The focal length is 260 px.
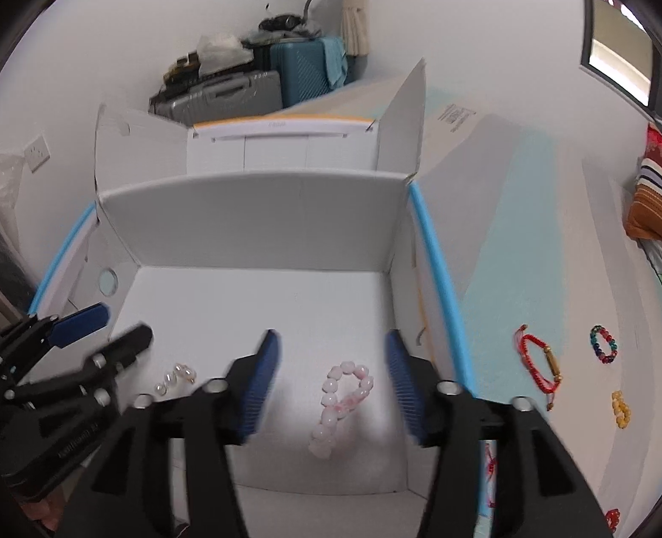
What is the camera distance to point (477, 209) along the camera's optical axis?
0.384m

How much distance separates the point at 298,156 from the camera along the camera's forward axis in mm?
402

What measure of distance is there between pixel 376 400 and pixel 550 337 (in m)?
0.222

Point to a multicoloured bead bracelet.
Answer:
(604, 344)

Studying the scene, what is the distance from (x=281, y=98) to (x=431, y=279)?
0.965 m

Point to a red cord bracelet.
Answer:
[539,361]

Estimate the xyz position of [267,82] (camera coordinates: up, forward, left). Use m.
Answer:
(0.648, 0.721, 0.225)

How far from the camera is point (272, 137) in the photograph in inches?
15.37

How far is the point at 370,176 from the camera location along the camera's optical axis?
19.7cm

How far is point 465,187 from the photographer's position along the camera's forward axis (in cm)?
43.4

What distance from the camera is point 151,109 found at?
0.586 meters

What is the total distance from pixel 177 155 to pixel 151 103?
0.523m

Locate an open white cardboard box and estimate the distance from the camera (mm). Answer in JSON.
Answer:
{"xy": [253, 216], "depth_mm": 231}

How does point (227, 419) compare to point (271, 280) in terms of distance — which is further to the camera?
point (271, 280)

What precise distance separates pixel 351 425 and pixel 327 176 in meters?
0.199

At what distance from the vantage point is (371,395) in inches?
7.81

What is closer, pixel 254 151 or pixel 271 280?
pixel 271 280

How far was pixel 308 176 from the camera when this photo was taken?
20.0 centimetres

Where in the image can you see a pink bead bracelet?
(344,403)

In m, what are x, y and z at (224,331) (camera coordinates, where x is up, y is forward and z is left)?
(-0.061, 0.237, 0.104)

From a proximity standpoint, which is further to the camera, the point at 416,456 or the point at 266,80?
the point at 266,80
